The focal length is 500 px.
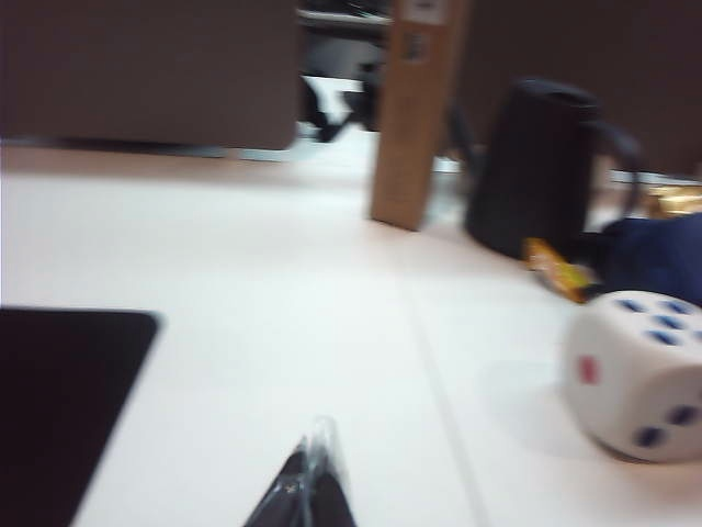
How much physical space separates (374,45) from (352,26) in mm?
196

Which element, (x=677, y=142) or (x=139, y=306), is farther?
(x=677, y=142)

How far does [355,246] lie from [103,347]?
0.272 m

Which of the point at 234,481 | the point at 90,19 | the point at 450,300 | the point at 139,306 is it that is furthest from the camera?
the point at 90,19

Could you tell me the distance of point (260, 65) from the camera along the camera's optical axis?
0.661 m

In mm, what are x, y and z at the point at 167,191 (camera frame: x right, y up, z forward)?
(-239, 88, 628)

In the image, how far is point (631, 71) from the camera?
0.761m

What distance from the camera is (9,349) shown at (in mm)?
345

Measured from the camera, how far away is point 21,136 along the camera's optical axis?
698mm

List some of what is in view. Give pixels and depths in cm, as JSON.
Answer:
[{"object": "tall cardboard box", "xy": [411, 110], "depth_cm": 53.1}, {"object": "dark jug", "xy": [538, 165], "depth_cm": 51.8}, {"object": "large white die", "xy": [636, 374], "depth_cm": 29.1}]

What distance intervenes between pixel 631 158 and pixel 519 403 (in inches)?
11.47

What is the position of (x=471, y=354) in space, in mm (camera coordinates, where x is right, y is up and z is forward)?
(91, -74, 399)

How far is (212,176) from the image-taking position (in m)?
0.690

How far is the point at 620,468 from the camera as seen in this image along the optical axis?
1.022 ft

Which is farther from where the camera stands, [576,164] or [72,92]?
[72,92]

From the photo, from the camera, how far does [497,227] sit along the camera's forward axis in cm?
56.0

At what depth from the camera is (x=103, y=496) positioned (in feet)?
0.847

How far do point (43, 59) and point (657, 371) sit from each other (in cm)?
74.7
